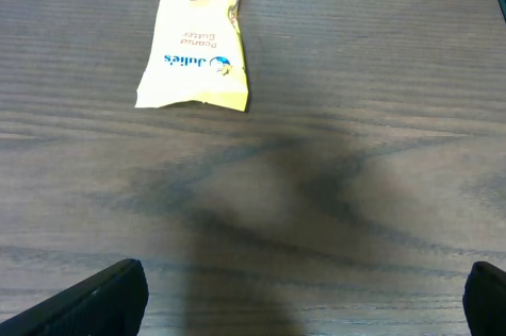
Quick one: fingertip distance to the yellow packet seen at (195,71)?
around 15.4 cm
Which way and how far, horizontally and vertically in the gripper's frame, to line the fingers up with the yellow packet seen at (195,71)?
left 6.4 cm; up 2.7 cm
